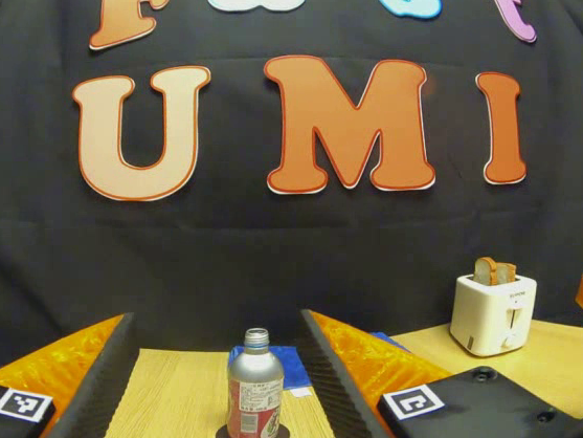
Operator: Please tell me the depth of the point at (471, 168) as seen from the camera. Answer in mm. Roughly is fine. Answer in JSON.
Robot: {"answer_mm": 766}
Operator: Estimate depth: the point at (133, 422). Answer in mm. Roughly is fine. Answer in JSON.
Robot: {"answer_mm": 379}
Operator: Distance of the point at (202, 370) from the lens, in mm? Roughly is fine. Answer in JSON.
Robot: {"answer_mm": 608}
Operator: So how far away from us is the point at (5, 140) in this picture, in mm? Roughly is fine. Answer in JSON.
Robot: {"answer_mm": 569}
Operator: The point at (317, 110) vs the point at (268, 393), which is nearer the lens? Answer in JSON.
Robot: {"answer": "point at (268, 393)"}
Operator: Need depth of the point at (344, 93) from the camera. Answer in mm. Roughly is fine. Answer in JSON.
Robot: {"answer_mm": 703}
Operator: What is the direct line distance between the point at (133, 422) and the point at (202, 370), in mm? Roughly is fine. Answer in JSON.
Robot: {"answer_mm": 234}
